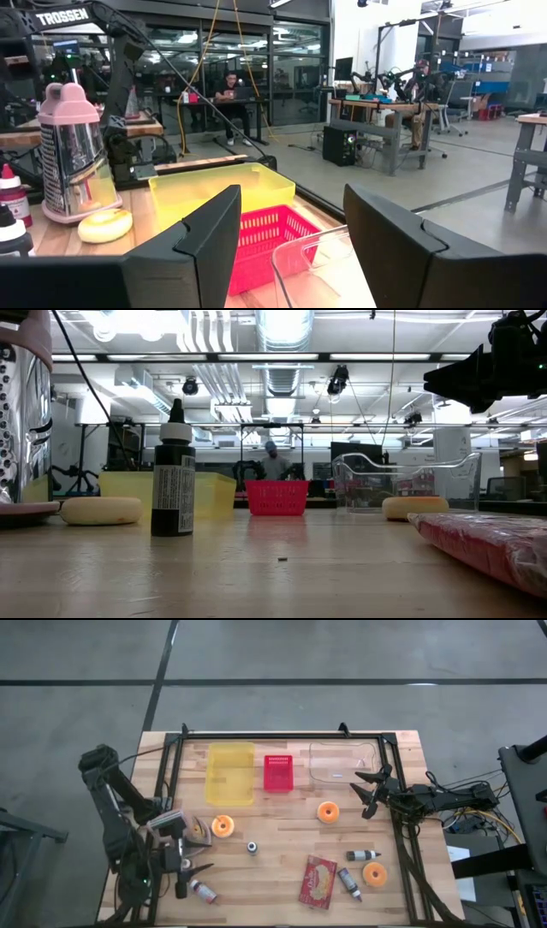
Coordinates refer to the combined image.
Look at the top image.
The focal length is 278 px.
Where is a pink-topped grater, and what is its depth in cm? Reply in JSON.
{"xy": [73, 154], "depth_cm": 50.5}
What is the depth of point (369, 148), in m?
3.359
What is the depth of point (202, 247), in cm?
6.3
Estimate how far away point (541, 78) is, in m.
4.687
